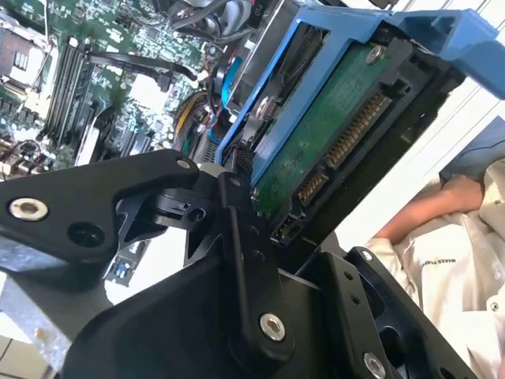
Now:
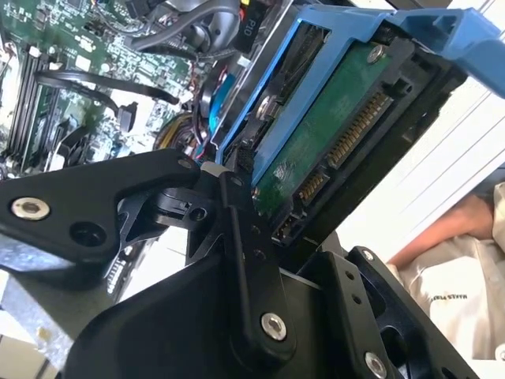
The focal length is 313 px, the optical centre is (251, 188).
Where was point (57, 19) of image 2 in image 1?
[92, 15]
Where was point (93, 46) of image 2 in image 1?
[121, 38]
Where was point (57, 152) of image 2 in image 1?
[94, 126]
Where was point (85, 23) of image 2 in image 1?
[116, 18]
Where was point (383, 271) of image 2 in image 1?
on the gripper
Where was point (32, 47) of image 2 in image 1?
[72, 38]
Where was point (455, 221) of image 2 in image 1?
[445, 200]
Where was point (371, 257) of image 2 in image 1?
on the gripper
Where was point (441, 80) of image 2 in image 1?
on the gripper
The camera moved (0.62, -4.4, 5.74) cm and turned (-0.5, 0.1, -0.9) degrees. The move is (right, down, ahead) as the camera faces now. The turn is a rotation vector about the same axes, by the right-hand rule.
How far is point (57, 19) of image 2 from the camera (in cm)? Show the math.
In image 1: (92, 15)
Lens distortion: small
With the camera's turn undone = (92, 15) rotated by (0.5, -0.1, 0.9) degrees = (93, 9)
Disparity in x = 93 - 57 = 36 px
Pixels from centre = 93 - 251 = -158 px
Depth = (focal length * move right - pixels from centre * move ahead) / disparity = (313 * 0.62 - (-158) * 5.74) / 36 = (194.06 - (-906.92)) / 36 = 1100.98 / 36 = 30.6 cm
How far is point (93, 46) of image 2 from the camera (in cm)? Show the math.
In image 1: (121, 38)
Lens distortion: small
With the camera's turn undone = (121, 38) rotated by (0.5, -0.1, 0.9) degrees = (122, 32)
Disparity in x = 122 - 93 = 29 px
Pixels from centre = 122 - 251 = -129 px
Depth = (focal length * move right - pixels from centre * move ahead) / disparity = (313 * 0.62 - (-129) * 5.74) / 29 = (194.06 - (-740.46)) / 29 = 934.52 / 29 = 32.2 cm
